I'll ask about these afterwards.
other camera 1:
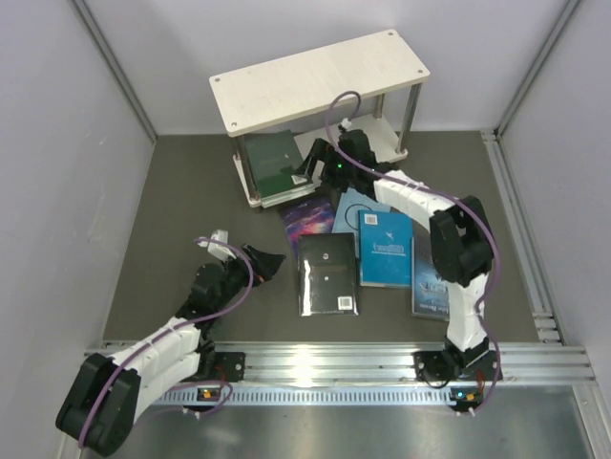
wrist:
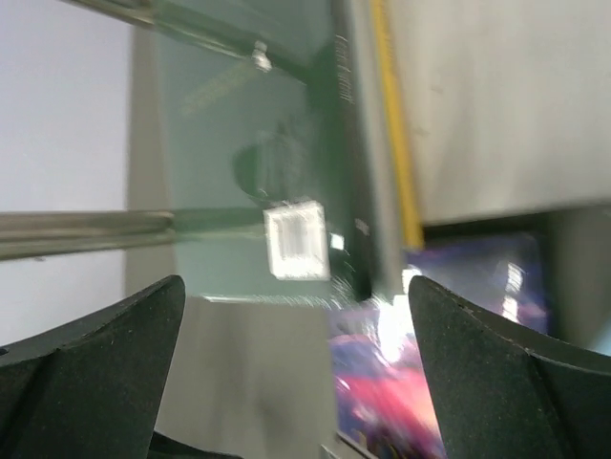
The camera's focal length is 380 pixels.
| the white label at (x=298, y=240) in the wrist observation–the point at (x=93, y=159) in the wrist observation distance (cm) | 53.5 |
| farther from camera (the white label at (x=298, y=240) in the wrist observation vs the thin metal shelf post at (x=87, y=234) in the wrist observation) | thin metal shelf post |
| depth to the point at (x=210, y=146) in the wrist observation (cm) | 21.4 |
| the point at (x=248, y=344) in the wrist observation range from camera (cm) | 38.8 |
